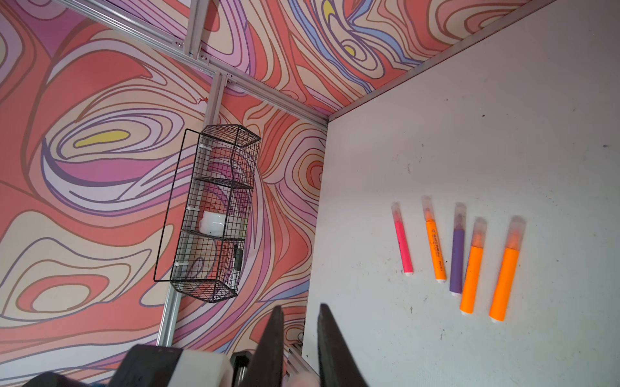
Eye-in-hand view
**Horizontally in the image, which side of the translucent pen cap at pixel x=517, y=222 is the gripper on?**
Left

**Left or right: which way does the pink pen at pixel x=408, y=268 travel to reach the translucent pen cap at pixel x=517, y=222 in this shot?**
Right

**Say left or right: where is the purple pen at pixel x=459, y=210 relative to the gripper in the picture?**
Right

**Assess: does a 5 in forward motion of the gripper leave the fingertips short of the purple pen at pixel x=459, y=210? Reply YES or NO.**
YES

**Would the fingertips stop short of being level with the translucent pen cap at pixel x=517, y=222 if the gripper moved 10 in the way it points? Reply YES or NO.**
NO

